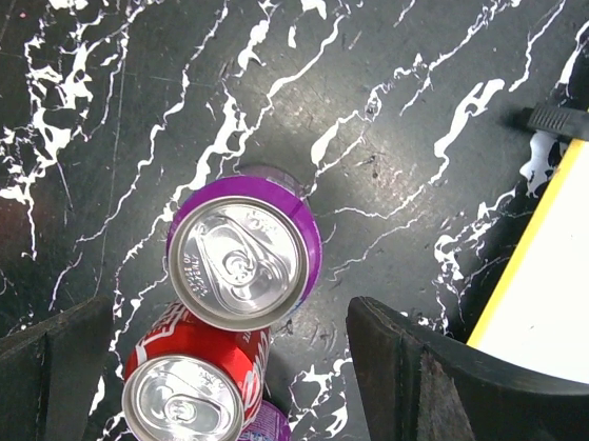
Tell me how far the end effector's fingertips are from the red can seen at 191,395. I need it in centimetres.
=> 5.3 cm
